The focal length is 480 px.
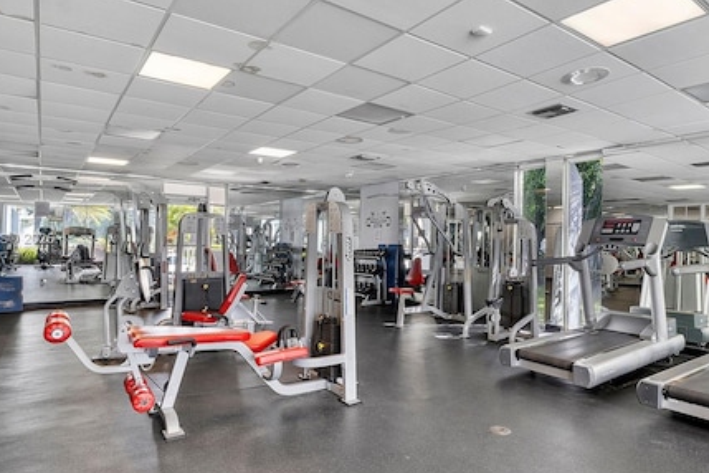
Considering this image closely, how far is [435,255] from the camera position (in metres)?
8.04

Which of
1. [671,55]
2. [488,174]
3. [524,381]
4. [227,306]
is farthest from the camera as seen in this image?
[488,174]

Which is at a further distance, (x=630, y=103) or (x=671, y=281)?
(x=671, y=281)

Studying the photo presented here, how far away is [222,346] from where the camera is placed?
338 cm

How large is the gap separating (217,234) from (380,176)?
3579mm

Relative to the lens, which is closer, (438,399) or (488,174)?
(438,399)

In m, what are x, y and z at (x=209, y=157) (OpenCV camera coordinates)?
(-2.39, -1.29, 8.11)

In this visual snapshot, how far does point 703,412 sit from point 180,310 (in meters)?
5.37

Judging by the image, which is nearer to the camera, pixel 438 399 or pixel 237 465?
pixel 237 465

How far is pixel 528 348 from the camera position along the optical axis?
15.1 feet

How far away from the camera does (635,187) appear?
9851mm

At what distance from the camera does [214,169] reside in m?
9.31

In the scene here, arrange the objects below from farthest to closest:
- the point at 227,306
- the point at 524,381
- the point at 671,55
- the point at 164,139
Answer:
the point at 164,139 > the point at 227,306 > the point at 524,381 > the point at 671,55

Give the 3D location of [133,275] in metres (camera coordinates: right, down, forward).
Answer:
(-2.60, 0.46, 5.80)

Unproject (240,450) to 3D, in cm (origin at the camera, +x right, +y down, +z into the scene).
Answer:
(-70, 133, 302)

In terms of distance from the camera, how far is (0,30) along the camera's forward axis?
3383 millimetres

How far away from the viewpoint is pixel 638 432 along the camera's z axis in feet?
10.8

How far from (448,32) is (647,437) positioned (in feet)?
10.1

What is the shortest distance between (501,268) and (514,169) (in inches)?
82.2

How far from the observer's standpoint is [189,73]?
167 inches

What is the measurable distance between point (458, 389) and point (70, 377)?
3605 millimetres

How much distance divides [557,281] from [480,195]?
4955 mm

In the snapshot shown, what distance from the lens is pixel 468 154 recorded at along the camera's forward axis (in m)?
7.32
